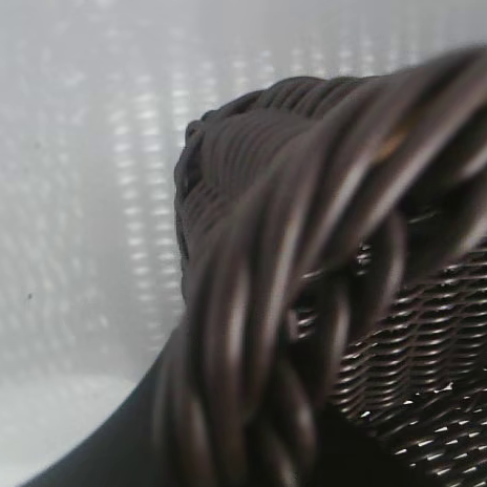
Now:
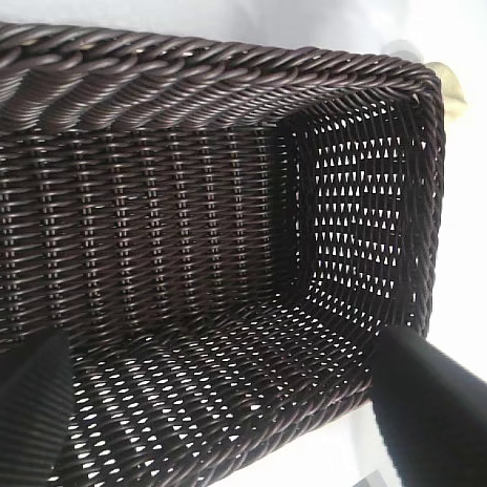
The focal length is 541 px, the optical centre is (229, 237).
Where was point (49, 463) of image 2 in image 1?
on the gripper
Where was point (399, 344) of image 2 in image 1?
on the gripper
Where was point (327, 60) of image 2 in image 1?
out of view
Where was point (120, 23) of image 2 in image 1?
out of view
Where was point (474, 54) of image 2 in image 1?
out of view
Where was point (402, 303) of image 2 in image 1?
out of view
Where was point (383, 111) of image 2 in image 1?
out of view
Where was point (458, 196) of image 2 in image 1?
out of view
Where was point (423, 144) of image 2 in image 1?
out of view
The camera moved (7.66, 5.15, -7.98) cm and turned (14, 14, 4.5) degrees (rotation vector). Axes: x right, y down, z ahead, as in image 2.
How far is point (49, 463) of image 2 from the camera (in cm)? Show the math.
In image 1: it moves with the camera, so can't triangulate
Depth: about 10.5 cm
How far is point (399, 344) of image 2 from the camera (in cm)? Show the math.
In image 1: it moves with the camera, so can't triangulate
Depth: about 11.3 cm
